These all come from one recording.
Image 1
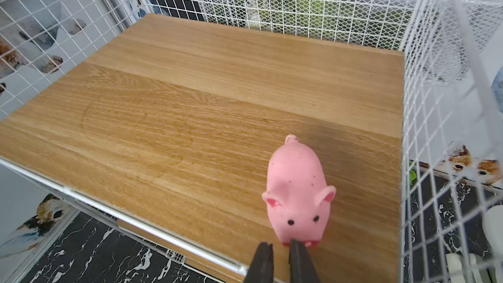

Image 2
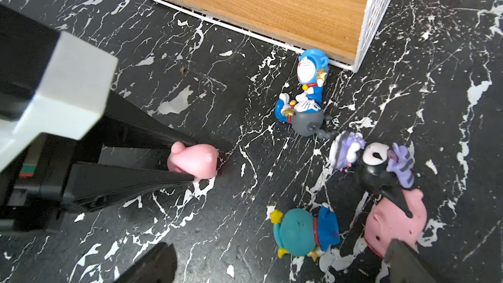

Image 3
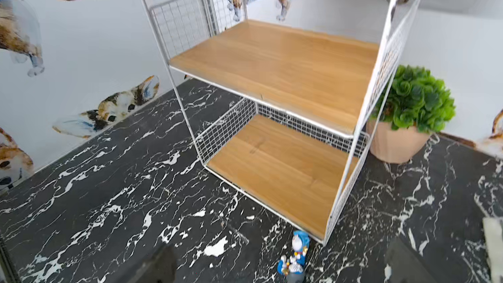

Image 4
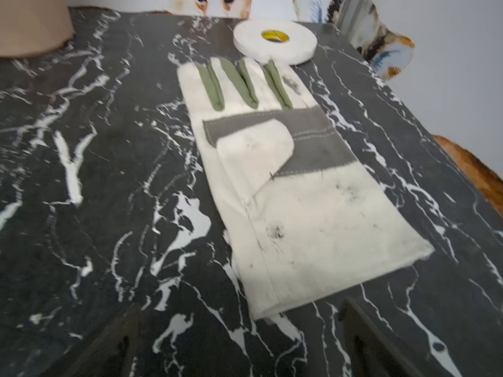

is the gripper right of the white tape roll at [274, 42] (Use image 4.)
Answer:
No
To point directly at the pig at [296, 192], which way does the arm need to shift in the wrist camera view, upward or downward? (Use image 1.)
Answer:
up
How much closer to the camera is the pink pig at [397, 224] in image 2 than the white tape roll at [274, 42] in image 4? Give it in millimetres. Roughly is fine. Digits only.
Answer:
160
